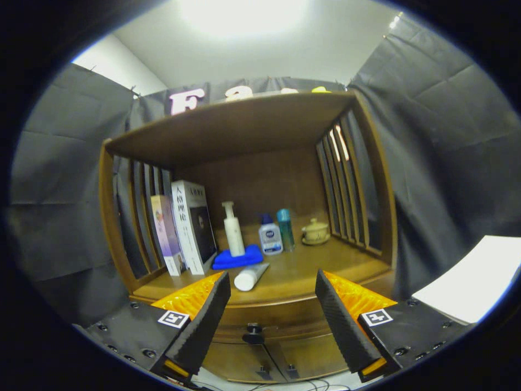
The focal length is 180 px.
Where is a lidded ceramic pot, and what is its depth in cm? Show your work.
Position in the image: (315, 233)
Edge pixels: (302, 231), (329, 231)
Apparent size = 329 - 302 = 27 px
Physical size: about 8.0 cm
Distance from the camera = focal length * physical size / apparent size = 180 * 8.0 / 27 = 53.3 cm
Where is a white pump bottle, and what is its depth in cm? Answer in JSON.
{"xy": [234, 231], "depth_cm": 49.3}
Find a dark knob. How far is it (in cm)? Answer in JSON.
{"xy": [252, 330], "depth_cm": 24.3}
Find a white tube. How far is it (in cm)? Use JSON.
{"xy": [250, 277], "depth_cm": 30.0}
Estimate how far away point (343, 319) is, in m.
0.073
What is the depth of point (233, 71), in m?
1.672
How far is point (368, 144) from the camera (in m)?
0.283
